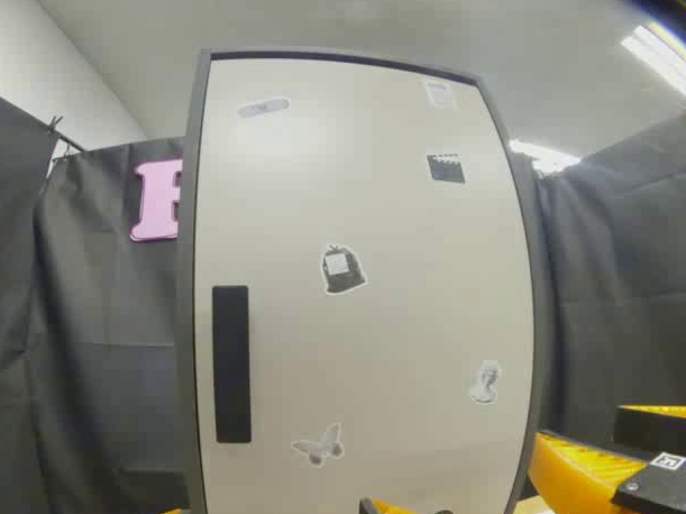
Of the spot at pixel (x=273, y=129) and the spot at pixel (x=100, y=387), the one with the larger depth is the spot at pixel (x=100, y=387).
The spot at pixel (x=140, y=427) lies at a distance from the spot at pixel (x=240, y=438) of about 72.6 cm.
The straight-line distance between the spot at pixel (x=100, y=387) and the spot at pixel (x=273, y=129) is 89.5 cm.
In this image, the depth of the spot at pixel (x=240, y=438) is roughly 28.0 cm.
